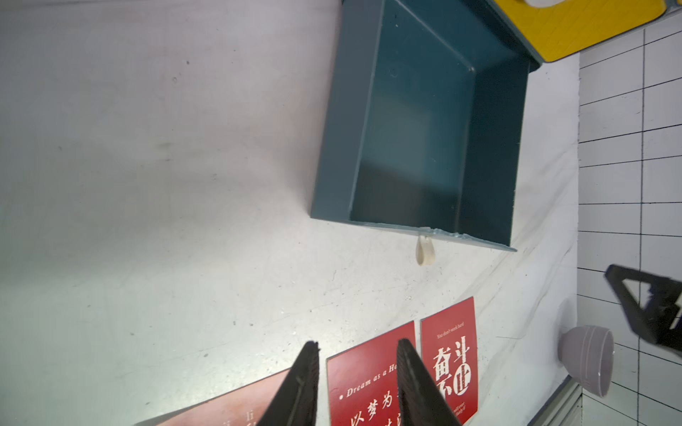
- Camera distance of the spot at (115,145)? A rough figure will do.
- 0.12 metres
- How much distance separates the camera from the spot at (162,381)? A rough figure will do.
- 0.13 metres
- Using depth, how far is the spot at (115,145) from the spot at (523,406)? A rough figure will do.
- 0.59 metres
- what is distance of the spot at (297,343) to the camera
A rough figure will do.
- 0.17 metres
- how far away is the spot at (201,253) from the camera in this shot
A rough figure will do.
- 0.14 metres
- Find the distance between the spot at (523,406) and the camera. A rough figure will do.
- 0.39 metres
- how far is the spot at (201,253) from the spot at (297,343) in real life
A rough figure will do.
- 0.09 metres
- Checking: how far is the spot at (335,90) from my camera right now? A rough figure will do.
- 0.18 metres
